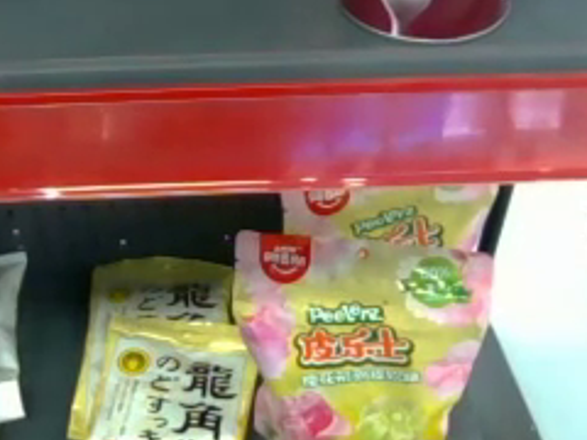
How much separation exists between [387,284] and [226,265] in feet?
0.874

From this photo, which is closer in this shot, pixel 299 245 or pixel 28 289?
pixel 299 245

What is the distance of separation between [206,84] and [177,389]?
0.421 m

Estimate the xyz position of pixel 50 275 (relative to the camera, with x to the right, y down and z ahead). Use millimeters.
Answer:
(-234, 54, 756)

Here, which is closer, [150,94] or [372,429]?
[150,94]

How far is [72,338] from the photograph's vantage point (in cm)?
71.0

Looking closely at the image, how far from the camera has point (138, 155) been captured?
11.10 inches

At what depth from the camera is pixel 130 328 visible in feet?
2.217

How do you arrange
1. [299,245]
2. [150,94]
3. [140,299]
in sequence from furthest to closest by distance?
[140,299], [299,245], [150,94]

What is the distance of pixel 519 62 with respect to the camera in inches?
11.56

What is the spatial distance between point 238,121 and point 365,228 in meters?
0.277

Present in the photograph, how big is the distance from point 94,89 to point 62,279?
51.5 cm

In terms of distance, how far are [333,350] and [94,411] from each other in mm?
212

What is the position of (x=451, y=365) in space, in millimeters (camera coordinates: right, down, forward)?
(108, 101, 565)

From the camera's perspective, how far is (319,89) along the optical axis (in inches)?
11.08

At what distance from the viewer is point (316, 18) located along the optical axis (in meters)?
0.307

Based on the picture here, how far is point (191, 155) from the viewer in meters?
0.285

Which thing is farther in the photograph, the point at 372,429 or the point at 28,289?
the point at 28,289

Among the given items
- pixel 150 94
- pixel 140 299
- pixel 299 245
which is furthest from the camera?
pixel 140 299

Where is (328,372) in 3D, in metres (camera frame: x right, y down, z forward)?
(0.024, 0.108, 0.569)

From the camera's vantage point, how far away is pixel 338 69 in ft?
0.934

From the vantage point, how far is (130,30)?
300mm

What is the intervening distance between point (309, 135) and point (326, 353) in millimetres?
300
